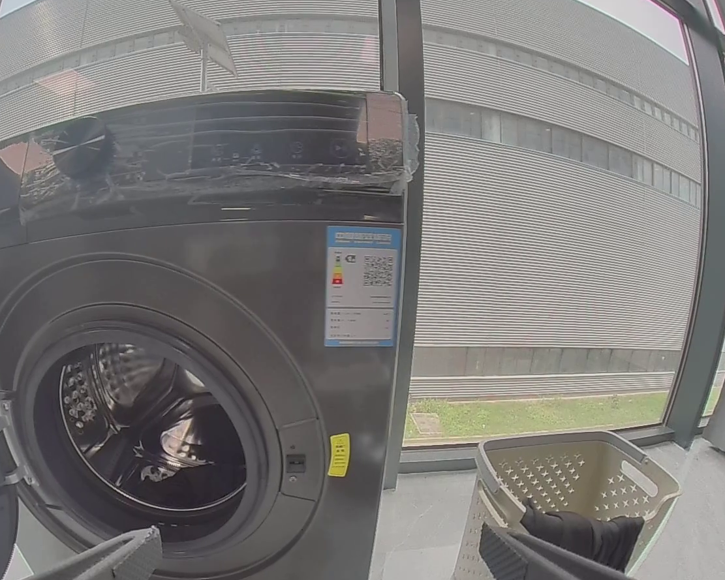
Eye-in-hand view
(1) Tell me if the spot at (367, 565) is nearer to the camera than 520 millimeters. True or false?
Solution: true
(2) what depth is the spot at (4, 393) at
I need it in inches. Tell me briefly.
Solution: Looking through the camera, the spot at (4, 393) is about 10.4 inches away.
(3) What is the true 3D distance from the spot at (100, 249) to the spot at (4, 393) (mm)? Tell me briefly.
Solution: The distance of the spot at (100, 249) from the spot at (4, 393) is about 247 millimeters.
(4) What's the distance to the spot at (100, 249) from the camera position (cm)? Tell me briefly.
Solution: The spot at (100, 249) lies at roughly 26.7 centimeters from the camera.
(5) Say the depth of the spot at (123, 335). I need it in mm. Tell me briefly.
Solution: The spot at (123, 335) is at a depth of 282 millimeters.
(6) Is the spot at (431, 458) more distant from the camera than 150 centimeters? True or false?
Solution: false
